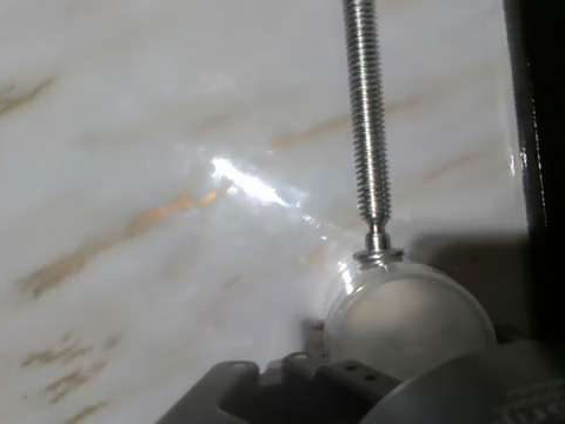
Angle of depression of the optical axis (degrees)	86
